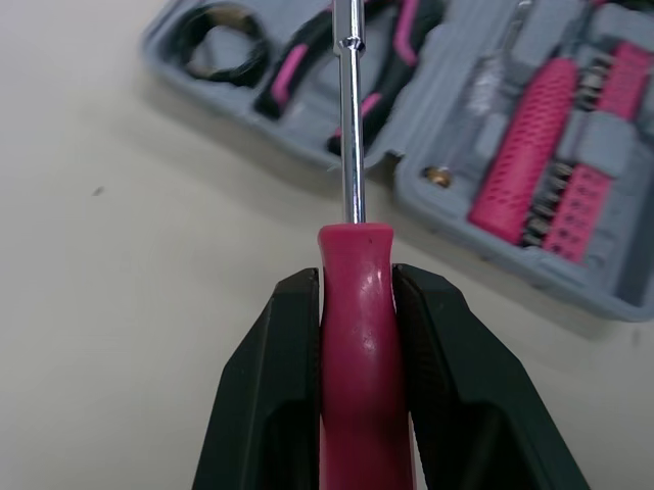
### Farther one, the spot at pixel x=220, y=172 or the spot at pixel x=405, y=305?
A) the spot at pixel x=405, y=305
B) the spot at pixel x=220, y=172
B

### Please tell me the depth of the screwdriver near x=357, y=307 as seen from the camera.
A) 2.9 centimeters
B) 8.4 centimeters
C) 4.9 centimeters
B

### Is the spot at pixel x=375, y=110 further away from the camera than the spot at pixel x=408, y=474?
A) No
B) Yes
B

